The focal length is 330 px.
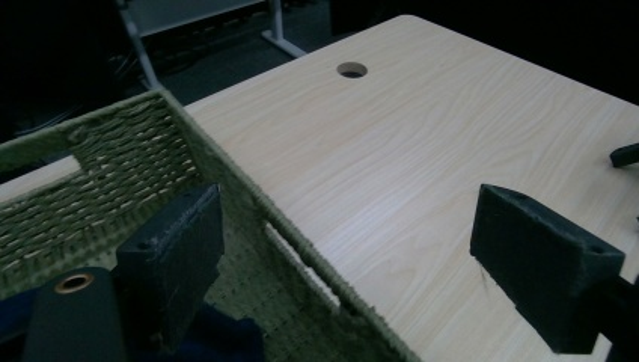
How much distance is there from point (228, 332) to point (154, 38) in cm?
200.8

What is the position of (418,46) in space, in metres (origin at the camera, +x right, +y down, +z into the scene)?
(0.176, -0.241, 0.581)

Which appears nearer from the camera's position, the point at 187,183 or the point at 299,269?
the point at 299,269

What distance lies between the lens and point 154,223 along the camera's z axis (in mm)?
73

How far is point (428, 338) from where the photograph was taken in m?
0.27

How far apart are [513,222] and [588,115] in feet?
1.70

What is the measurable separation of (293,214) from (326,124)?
15.0 cm

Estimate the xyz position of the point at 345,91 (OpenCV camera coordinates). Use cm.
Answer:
(3.9, -13.4, 48.6)

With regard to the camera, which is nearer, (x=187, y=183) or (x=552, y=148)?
(x=187, y=183)

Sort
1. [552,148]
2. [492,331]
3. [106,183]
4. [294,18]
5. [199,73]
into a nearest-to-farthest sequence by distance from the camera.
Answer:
[492,331] → [106,183] → [552,148] → [199,73] → [294,18]

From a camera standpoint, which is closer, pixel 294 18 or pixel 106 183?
pixel 106 183

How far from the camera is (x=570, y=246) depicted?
0.07 metres

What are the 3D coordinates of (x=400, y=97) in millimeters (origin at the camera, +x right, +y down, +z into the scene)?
(118, -123, 479)

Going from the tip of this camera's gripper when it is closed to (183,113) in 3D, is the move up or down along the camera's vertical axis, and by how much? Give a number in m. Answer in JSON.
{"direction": "up", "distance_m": 0.060}

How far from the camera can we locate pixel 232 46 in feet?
6.31

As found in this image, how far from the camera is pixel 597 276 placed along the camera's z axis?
0.06m

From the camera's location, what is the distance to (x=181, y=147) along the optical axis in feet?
1.06

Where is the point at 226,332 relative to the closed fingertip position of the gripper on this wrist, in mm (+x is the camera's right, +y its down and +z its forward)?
(-79, 106, 131)

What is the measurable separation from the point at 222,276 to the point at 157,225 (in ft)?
0.77

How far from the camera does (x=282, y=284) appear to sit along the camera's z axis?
0.28 metres

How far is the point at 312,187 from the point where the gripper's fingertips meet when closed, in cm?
25.1

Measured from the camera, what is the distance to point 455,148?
0.41 meters

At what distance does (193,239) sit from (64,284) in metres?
0.03

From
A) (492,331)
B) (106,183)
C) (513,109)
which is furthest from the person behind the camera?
(513,109)

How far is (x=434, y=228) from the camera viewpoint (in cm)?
33.3

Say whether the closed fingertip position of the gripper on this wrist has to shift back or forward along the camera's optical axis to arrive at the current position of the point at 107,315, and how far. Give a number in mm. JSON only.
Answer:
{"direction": "back", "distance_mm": 61}

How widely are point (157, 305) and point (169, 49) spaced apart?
7.051ft
